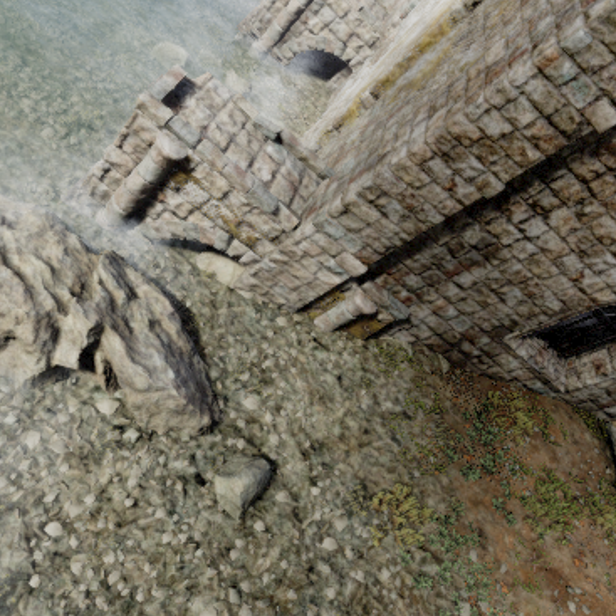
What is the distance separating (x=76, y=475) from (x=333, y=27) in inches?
542

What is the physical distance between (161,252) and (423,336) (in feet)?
18.2

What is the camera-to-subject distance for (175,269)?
10706 mm

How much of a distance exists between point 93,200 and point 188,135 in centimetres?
285

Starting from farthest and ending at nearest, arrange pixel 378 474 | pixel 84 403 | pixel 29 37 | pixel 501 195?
pixel 29 37 → pixel 378 474 → pixel 84 403 → pixel 501 195

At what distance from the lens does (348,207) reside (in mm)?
8621

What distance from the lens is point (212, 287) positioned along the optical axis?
35.5 feet

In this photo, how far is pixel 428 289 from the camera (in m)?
10.1

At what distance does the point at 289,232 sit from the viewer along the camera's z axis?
9.67 metres

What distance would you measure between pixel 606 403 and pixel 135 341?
9555 millimetres

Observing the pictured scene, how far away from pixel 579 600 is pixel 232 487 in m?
6.02

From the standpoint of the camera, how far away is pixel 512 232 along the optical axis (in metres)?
8.56

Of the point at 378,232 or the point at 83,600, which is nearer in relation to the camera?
the point at 83,600

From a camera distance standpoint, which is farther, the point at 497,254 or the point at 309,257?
the point at 309,257

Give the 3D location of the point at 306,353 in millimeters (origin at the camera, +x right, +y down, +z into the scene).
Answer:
(2, 807, 10723)

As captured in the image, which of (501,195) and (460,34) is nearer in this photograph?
(501,195)

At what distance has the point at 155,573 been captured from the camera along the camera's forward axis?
25.8 ft

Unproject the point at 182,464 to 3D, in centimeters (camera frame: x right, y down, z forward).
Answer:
(-187, 229, 875)

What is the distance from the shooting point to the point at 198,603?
7891mm

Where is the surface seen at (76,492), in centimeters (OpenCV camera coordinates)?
(-312, 243, 801)

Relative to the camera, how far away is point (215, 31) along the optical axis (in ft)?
53.8

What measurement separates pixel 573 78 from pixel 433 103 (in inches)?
88.6

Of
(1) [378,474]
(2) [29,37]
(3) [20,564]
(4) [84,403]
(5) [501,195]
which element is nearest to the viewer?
(3) [20,564]
